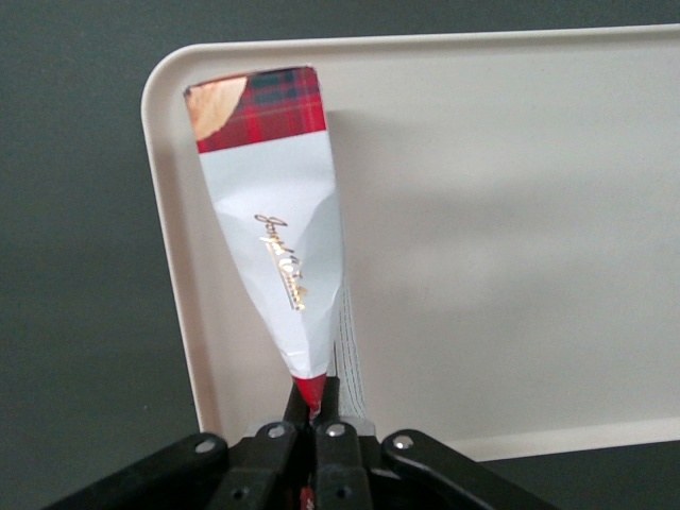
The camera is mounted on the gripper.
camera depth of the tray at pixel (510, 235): 244 millimeters
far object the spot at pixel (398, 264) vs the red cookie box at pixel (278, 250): the spot at pixel (398, 264)
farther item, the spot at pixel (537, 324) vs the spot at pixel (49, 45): the spot at pixel (537, 324)
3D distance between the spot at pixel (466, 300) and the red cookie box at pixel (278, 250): 162 millimeters
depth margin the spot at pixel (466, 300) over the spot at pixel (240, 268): 124 millimeters
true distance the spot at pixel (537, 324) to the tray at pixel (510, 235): 64 millimeters
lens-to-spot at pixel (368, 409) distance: 271 millimeters
